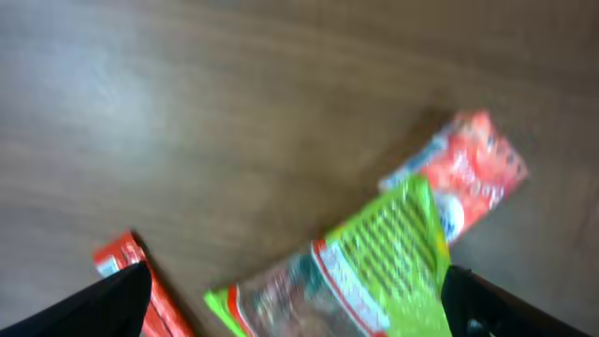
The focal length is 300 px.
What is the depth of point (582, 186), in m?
0.21
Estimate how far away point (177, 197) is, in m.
0.20
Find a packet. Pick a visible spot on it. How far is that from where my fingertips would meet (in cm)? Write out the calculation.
Where the fingertips would meet: pixel (296, 279), depth ≈ 9.5 cm
Packet: pixel (471, 164), depth ≈ 17.4 cm
Forward = object depth − fingertip depth = 17.4 − 9.5 = 7.9 cm
Right of the fingertips ≈ 10.1 cm
Down from the fingertips ≈ -3.7 cm
Distance = √(forward² + right² + down²) = √(7.9² + 10.1² + (-3.7)²) = 13.3 cm
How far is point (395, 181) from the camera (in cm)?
19.3
